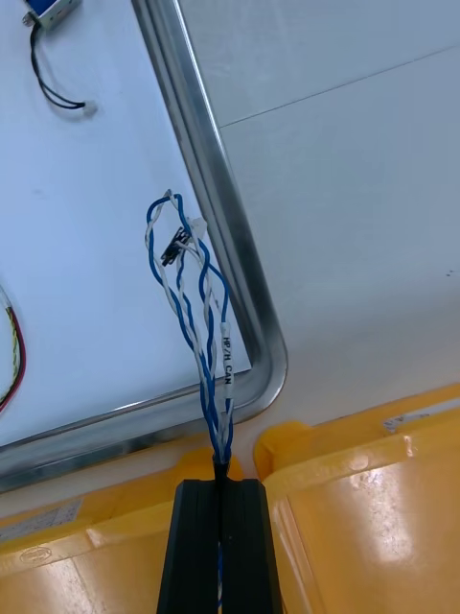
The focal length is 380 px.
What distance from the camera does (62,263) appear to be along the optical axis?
256 mm

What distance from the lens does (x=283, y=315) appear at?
26.4 cm

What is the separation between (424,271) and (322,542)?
8.53 inches

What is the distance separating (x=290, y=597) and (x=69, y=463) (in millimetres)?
160

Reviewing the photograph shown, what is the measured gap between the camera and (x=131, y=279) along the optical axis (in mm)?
258

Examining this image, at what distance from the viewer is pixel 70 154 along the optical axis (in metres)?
0.25

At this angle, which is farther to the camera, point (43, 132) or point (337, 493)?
point (337, 493)

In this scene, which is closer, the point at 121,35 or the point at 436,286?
the point at 121,35

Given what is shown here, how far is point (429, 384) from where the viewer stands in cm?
27.4

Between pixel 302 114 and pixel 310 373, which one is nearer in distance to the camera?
pixel 302 114

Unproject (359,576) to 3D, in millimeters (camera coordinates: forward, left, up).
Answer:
(293, -108, -211)

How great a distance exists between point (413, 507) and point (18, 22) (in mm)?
431

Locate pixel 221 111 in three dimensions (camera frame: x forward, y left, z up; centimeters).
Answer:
(24.4, 0.0, 12.6)

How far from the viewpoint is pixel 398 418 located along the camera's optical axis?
0.23 meters

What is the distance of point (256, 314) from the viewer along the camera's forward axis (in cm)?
23.6

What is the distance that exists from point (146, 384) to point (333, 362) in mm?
134

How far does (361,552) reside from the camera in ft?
0.95

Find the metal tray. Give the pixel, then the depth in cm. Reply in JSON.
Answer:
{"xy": [224, 211], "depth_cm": 22.4}
